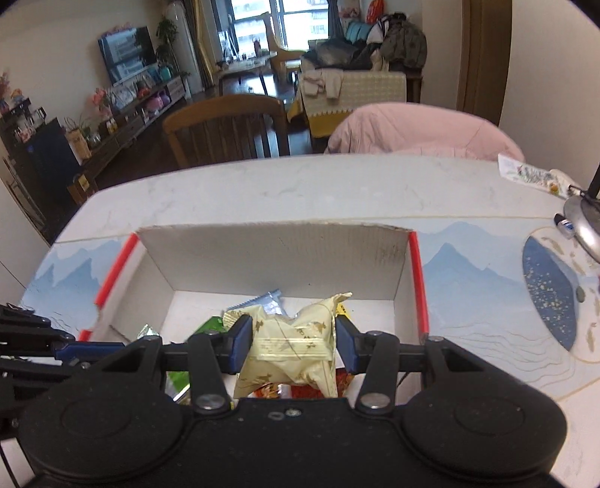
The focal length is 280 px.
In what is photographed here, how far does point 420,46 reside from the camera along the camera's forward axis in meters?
1.277

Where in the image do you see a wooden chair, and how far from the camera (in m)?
(224, 127), 0.943 m

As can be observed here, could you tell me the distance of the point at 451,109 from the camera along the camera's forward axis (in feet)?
5.254

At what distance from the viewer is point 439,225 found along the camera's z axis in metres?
0.356

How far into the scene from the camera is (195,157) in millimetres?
970

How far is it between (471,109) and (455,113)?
160.8cm

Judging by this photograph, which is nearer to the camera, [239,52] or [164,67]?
[164,67]

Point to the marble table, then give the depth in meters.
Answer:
[262, 195], 0.447 meters

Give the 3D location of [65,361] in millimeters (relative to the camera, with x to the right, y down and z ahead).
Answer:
(-133, 61, 113)

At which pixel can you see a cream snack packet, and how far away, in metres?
(293, 349), 0.125 metres

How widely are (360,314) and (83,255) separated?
0.495 metres

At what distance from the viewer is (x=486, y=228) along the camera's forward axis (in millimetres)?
339

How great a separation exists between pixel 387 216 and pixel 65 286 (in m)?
0.558

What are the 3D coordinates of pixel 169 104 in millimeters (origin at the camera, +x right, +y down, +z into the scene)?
(-1759, -2131, 3245)

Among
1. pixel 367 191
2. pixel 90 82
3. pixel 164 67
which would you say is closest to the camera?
pixel 367 191

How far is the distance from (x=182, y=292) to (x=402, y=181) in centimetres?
37.6

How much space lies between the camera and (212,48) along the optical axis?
3.573m

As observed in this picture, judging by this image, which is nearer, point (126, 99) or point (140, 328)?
point (140, 328)

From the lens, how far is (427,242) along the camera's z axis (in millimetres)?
339

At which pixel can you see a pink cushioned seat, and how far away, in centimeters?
(423,127), 55.4 centimeters

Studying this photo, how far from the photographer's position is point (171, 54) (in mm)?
3168
